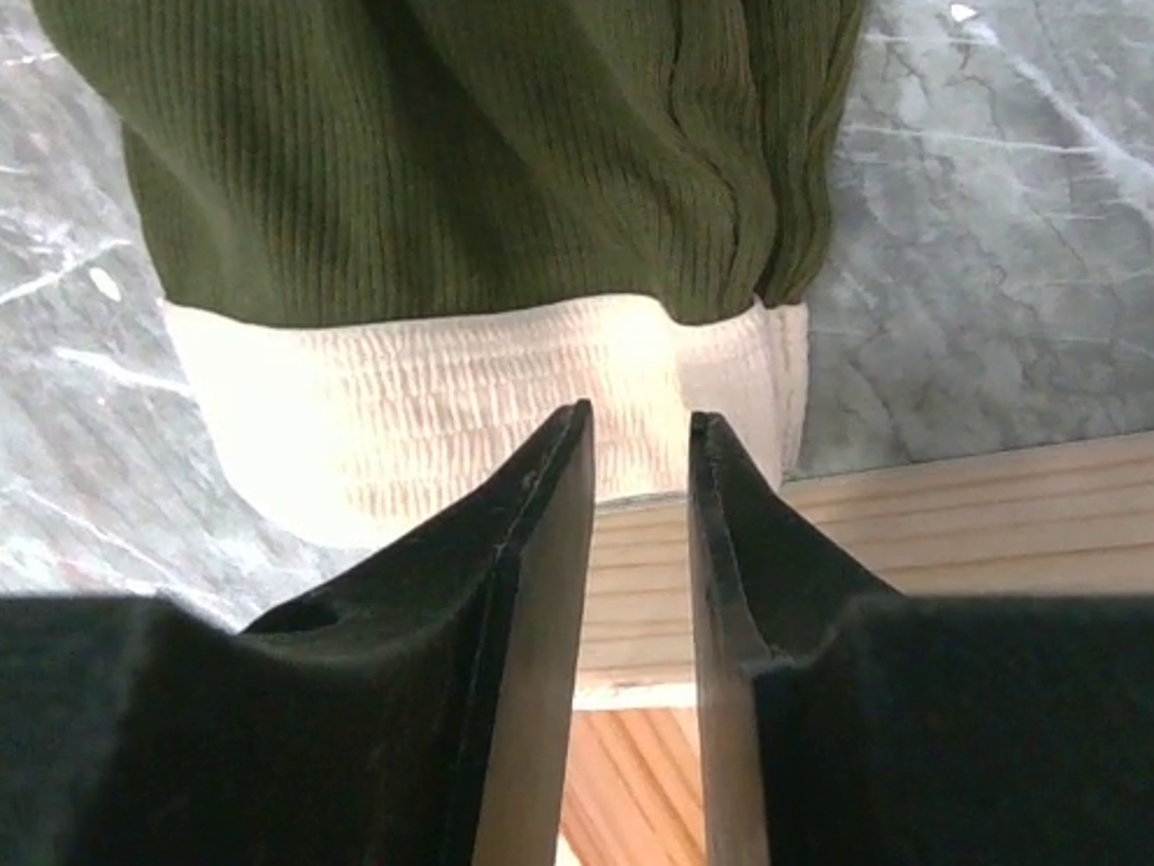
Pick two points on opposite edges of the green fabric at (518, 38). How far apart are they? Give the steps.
Actual span ~ 12.5 cm
Edge pixels: (52, 38), (855, 38)
Span in pixels = 855 - 52 = 803 px
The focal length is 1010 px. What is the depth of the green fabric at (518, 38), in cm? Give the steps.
Distance from the camera = focal length * actual span / span in pixels = 1010 * 12.5 / 803 = 15.7 cm
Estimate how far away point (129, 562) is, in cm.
28.3
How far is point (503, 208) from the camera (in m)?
0.16
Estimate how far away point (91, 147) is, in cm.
21.0
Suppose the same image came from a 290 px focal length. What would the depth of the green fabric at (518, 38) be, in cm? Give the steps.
Distance from the camera = focal length * actual span / span in pixels = 290 * 12.5 / 803 = 4.5 cm
